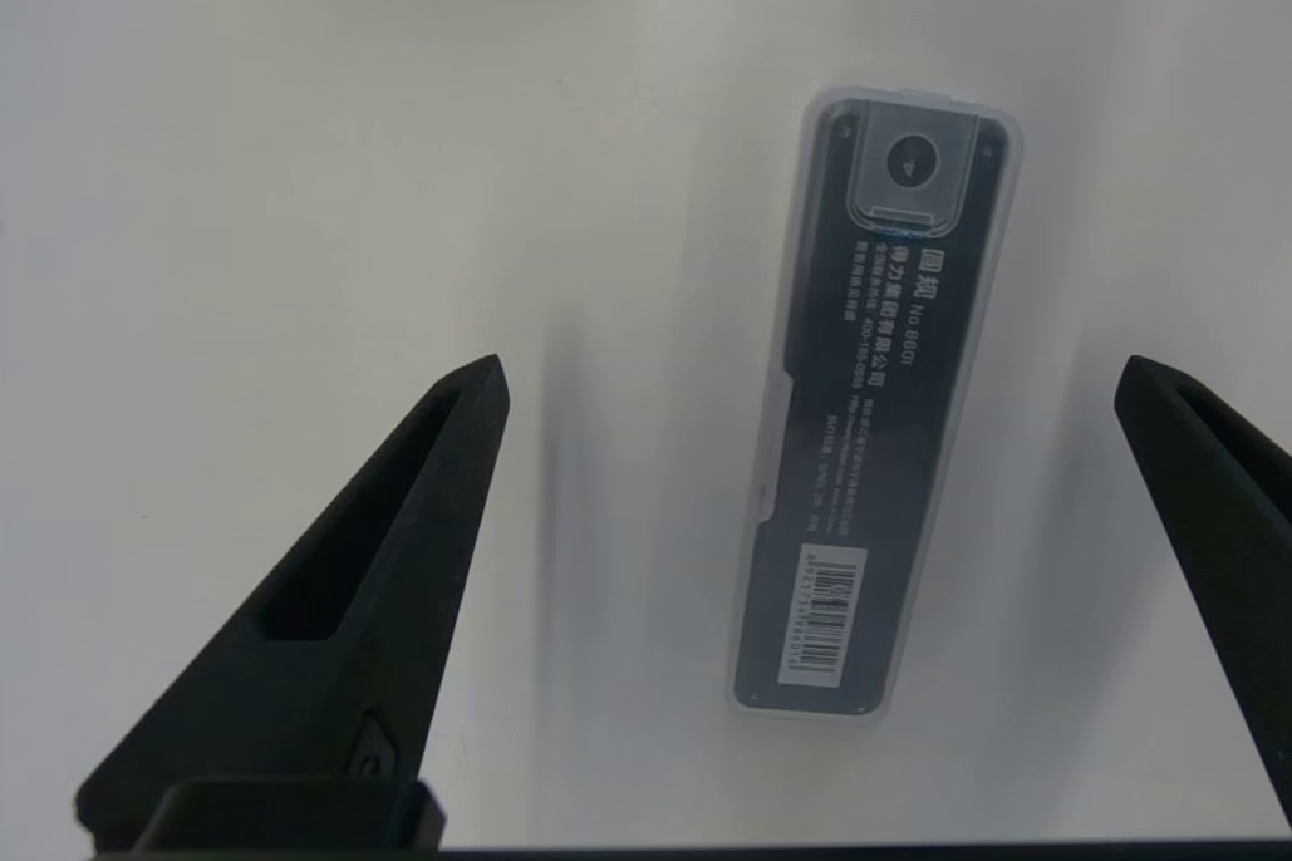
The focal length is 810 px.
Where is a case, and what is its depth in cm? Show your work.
Pixel: (883, 409)
Endpoints: (770, 392), (946, 422)
Size in pixels = √((946 - 770)² + (422 - 392)²) = 179 px
Real size ≈ 3.4 cm
Distance from the camera = focal length × real size / size in pixels = 810 × 3.4 / 179 = 15.4 cm
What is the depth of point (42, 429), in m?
0.179
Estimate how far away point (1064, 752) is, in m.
0.205
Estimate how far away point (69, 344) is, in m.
0.172
